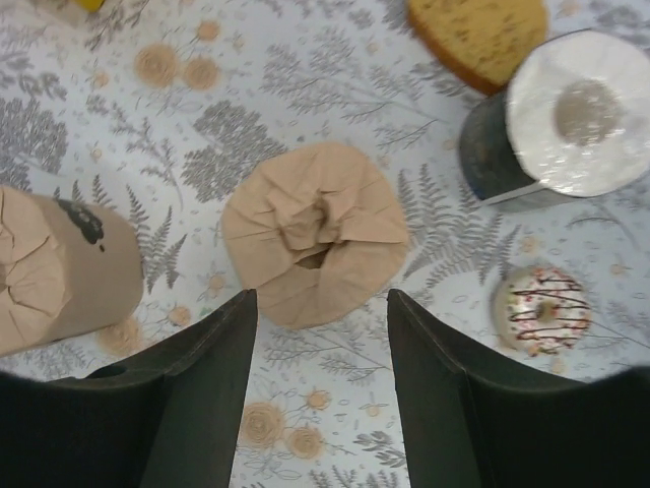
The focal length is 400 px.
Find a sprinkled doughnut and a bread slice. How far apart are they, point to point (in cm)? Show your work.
Sprinkled doughnut: at (542, 310), depth: about 30.8 cm
Bread slice: at (481, 38), depth: about 31.7 cm
Gap across the image: about 22.1 cm
Depth gap = 31.7 - 30.8 = 0.9 cm
Straight-line distance = sqrt(gap across the image^2 + depth gap^2) = sqrt(22.1^2 + 0.9^2) = 22.1 cm
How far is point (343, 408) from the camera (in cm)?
33.9
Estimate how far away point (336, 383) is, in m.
0.340
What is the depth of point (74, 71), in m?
0.351
